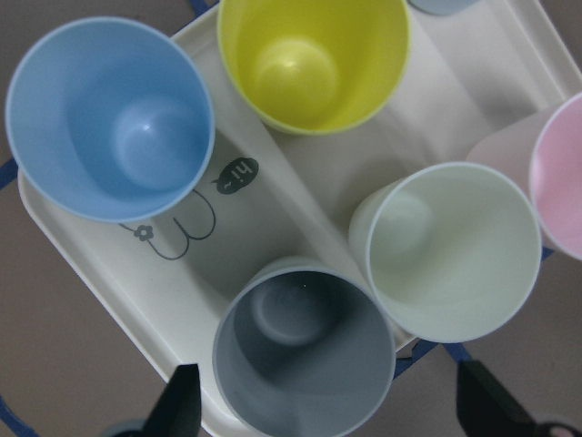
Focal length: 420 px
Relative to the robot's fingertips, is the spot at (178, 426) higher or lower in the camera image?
lower

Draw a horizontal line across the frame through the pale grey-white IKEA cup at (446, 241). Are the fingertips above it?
no

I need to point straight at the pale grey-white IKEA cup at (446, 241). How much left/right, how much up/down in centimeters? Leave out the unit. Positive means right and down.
7.9, -3.4

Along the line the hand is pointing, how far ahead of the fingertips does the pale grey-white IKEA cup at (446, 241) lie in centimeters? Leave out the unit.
9.7

